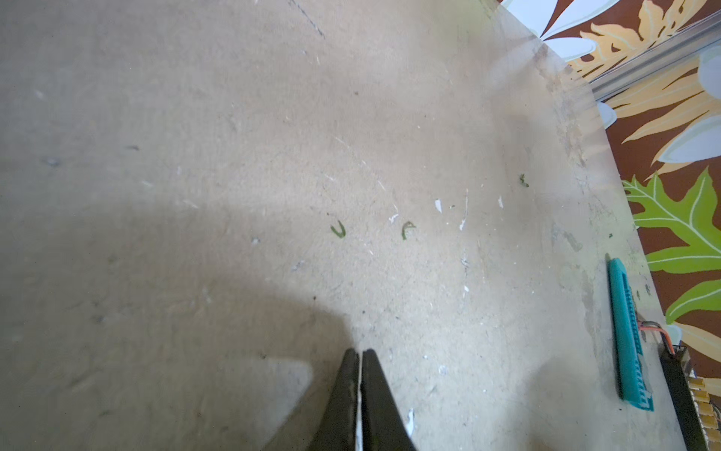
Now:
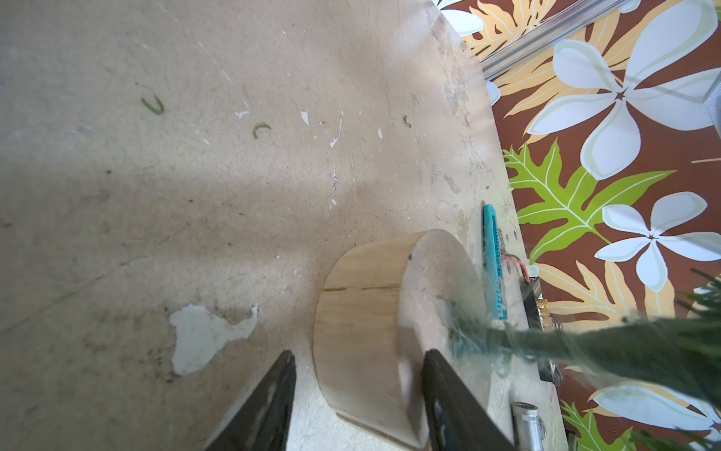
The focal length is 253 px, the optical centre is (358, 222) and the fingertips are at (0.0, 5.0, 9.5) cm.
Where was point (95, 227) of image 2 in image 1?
[309, 349]
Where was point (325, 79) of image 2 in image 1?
[451, 161]
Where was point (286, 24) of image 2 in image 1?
[420, 117]
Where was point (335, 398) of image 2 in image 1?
out of view
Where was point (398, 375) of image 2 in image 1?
out of view
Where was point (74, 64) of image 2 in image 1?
[294, 210]
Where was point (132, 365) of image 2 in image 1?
out of view
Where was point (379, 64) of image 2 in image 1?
[495, 127]
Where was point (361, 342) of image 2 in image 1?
out of view
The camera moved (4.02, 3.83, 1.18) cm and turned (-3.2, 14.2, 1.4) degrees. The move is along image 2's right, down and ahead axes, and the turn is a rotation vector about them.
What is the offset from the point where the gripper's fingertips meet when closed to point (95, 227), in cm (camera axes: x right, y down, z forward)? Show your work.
Same point in image 1: (309, 349)
Lens distortion: small
Without the rotation = (309, 349) rotated by (3.2, -14.2, -1.4) degrees = (245, 343)
Disparity in x = 245 - 95 = 150 px
Pixels from centre = 245 - 358 = -113 px
Depth = (focal length * move right - pixels from centre * move ahead) / disparity = (253 * 4.02 - (-113) * 1.18) / 150 = (1017.06 - (-133.34)) / 150 = 1150.4 / 150 = 7.7 cm
Right of the camera = (x - centre x) * depth / focal length = (95 - 358) * 7.7 / 253 = -8.0 cm
Down from the camera = (y - centre y) * depth / focal length = (227 - 222) * 7.7 / 253 = 0.2 cm
From the fingertips = (right, down, depth) - fingertips = (-8.0, 0.2, 7.7) - (0.0, 5.0, 9.5) = (-8.0, -4.8, -1.8) cm
If I closed now, would that point be between the fingertips? no
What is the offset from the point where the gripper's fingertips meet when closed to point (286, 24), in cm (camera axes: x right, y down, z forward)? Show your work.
Same point in image 1: (420, 117)
Lens distortion: small
Without the rotation = (420, 117) rotated by (3.2, -14.2, -1.4) degrees = (354, 102)
Disparity in y = 102 - 24 = 78 px
Pixels from centre = 102 - 222 = -120 px
Depth = (focal length * move down - pixels from centre * move ahead) / disparity = (253 * 3.83 - (-120) * 1.18) / 78 = (968.99 - (-141.6)) / 78 = 1110.59 / 78 = 14.2 cm
Right of the camera ≈ -4.1 cm
Down from the camera ≈ -10.5 cm
From the fingertips = (right, down, depth) - fingertips = (-4.1, -10.5, 14.2) - (0.0, 5.0, 9.5) = (-4.1, -15.5, 4.7) cm
If I closed now, would that point be between the fingertips? no
